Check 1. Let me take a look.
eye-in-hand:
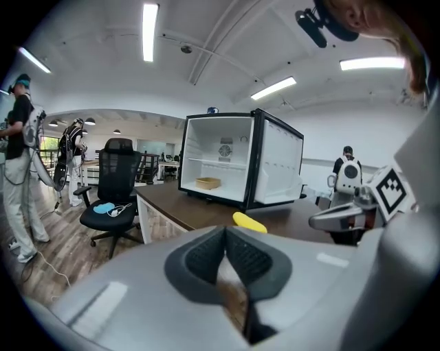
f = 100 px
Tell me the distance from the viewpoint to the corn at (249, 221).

33.6 centimeters.

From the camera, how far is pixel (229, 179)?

74.1 centimeters or so.

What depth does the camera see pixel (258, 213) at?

It's roughly 49.9 centimeters from the lens.

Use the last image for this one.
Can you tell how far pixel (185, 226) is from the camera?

It's 34.5 centimeters away.

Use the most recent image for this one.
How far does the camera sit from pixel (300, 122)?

309.2 centimeters or so.

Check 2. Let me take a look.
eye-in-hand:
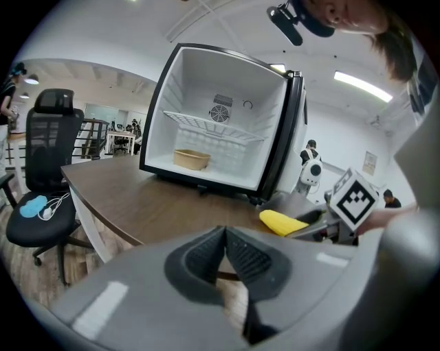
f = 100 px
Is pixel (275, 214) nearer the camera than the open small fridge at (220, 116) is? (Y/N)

Y

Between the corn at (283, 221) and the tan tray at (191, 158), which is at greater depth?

The tan tray, it's more distant.

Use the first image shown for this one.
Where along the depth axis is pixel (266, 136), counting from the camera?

Around 43.5 centimeters.

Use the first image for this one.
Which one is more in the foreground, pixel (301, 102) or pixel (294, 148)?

It's pixel (294, 148).

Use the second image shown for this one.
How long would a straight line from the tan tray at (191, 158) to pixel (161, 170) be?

Just about 10.5 centimeters.

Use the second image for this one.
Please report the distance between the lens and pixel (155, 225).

It's 15.8 centimeters away.

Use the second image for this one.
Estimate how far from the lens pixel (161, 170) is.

Looks like 30.4 centimeters.

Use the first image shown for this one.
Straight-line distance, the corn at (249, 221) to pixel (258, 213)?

Roughly 19.1 centimeters.

